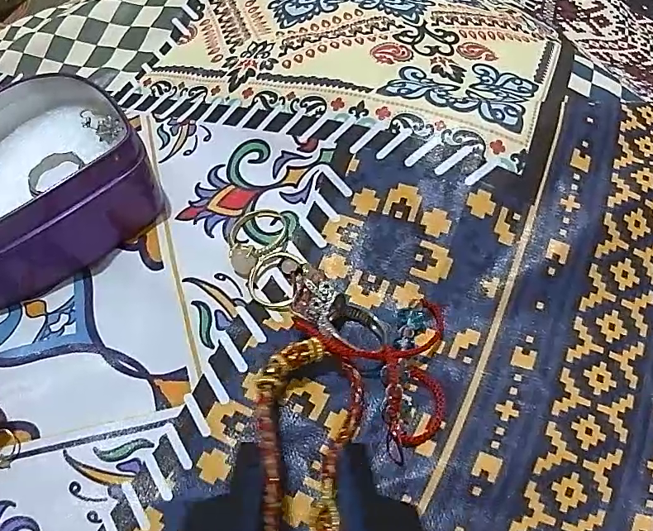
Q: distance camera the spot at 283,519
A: 0.110 metres
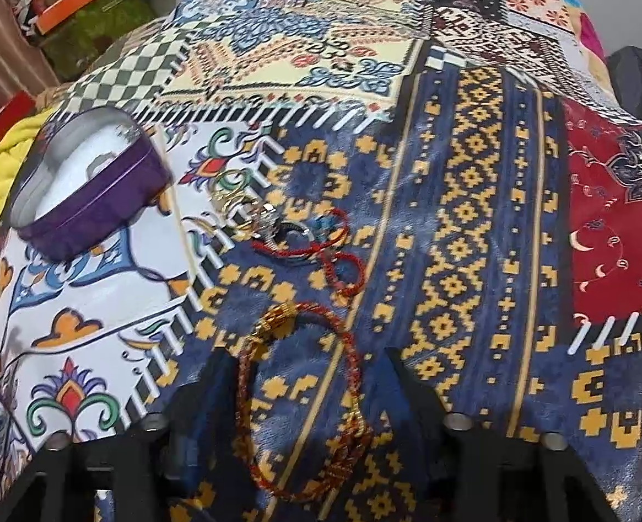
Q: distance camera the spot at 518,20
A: 0.364 metres
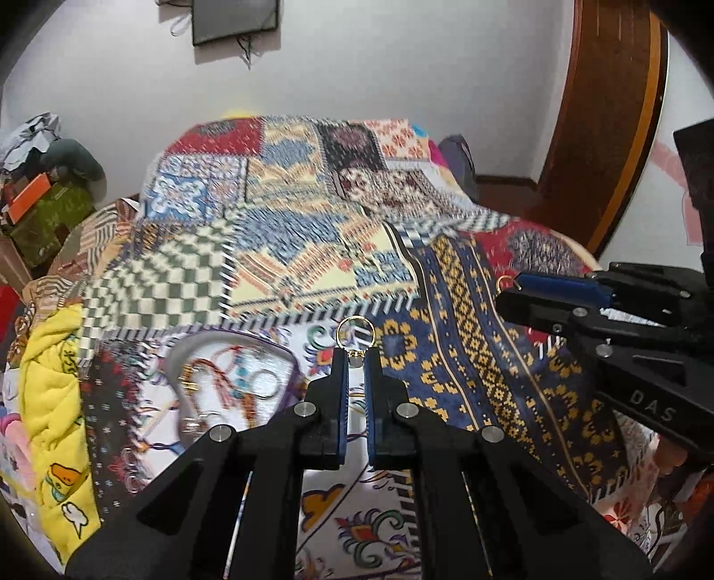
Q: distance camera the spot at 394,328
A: 0.225 metres
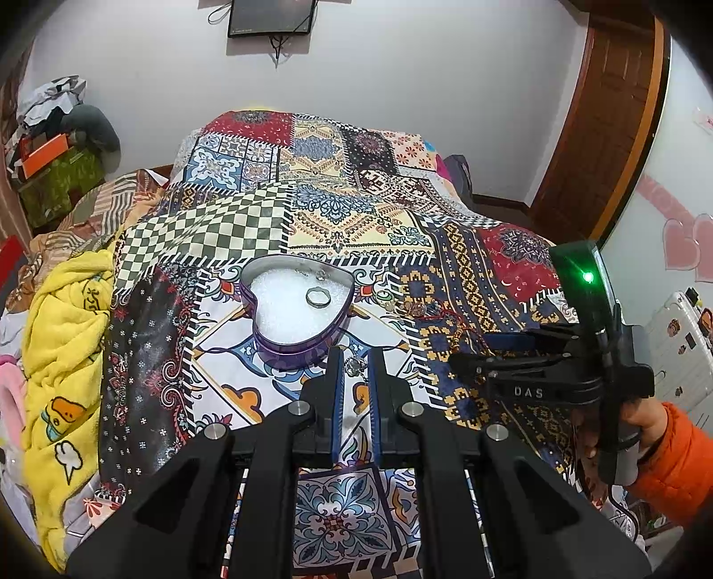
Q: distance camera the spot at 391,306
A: 0.271 metres
